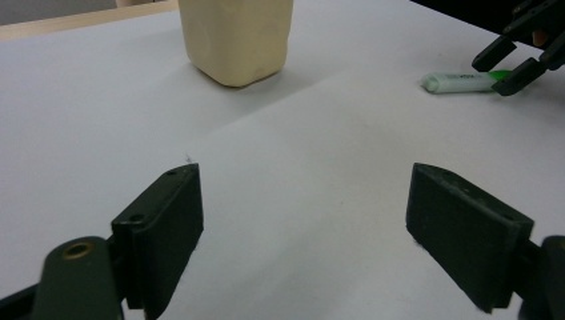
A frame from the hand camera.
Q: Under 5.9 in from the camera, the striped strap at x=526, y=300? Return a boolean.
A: I can't answer that: there isn't a striped strap in the photo.
Q: How far is the spot at pixel x=192, y=80 from the spot at pixel x=259, y=194? Tell me briefly.
A: Looks like 6.0 in.
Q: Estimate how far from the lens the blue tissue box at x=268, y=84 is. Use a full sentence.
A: I don't see any blue tissue box in this image.
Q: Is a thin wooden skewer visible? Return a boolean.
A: False
